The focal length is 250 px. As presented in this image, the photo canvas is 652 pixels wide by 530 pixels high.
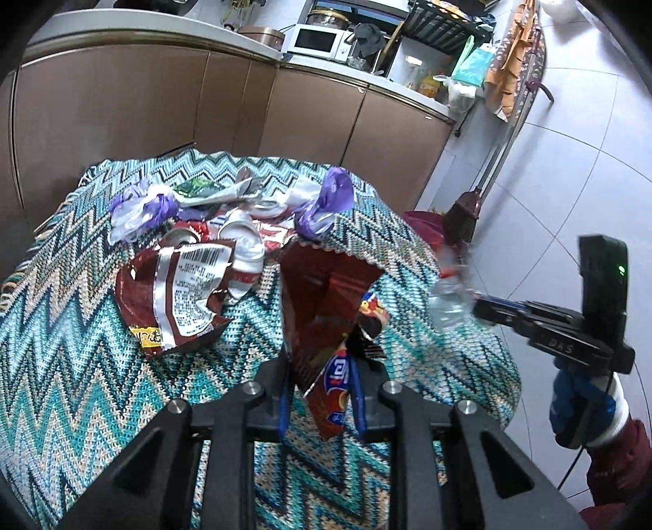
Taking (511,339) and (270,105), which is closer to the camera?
(511,339)

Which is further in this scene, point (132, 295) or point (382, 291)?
point (382, 291)

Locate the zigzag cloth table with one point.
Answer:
(82, 367)

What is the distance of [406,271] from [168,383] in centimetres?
30.0

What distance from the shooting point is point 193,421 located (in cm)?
6.0

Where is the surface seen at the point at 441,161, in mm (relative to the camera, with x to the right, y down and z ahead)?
(589, -563, 1058)

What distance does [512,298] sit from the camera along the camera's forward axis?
22.83 inches

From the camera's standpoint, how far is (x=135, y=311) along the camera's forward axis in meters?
0.144

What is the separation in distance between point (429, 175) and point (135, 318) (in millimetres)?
1330

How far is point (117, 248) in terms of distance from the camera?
0.678 ft

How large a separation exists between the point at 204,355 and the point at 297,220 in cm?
19.0

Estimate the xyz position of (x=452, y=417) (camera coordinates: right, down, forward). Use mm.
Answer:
(40, 44, 60)

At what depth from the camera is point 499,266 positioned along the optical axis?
2.226 ft

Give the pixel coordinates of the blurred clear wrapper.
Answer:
(448, 302)

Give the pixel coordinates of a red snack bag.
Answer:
(326, 294)

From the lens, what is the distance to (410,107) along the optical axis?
0.940 metres

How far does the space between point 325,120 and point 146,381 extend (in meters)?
1.252

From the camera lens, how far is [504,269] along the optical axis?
0.649 m

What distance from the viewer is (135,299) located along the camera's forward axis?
147 mm

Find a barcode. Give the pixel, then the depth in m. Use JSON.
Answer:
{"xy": [203, 255], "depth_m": 0.180}

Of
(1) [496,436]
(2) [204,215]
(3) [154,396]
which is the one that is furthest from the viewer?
(2) [204,215]

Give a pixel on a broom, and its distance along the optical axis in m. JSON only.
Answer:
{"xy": [465, 212], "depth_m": 0.744}
